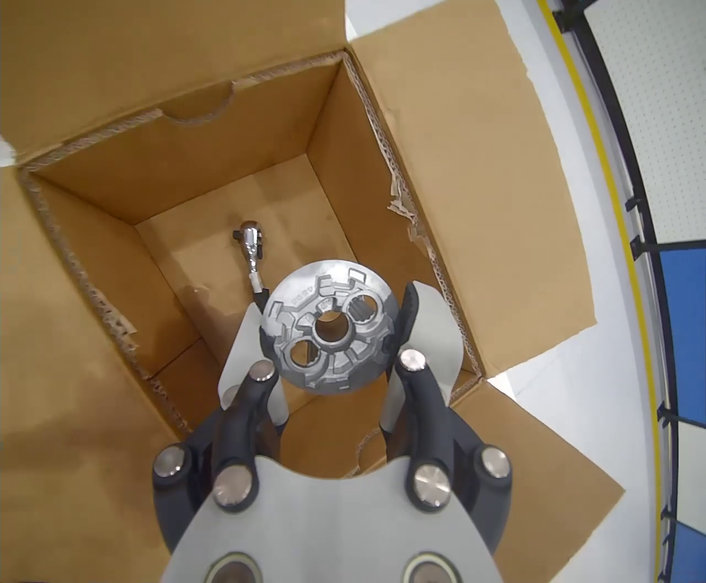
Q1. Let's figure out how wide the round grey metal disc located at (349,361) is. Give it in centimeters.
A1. 5.2 cm

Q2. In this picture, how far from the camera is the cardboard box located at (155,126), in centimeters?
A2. 16.4 cm

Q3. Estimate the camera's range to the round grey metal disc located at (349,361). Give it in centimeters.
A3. 10.6 cm

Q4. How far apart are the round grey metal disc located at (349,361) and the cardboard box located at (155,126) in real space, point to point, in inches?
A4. 7.7 in

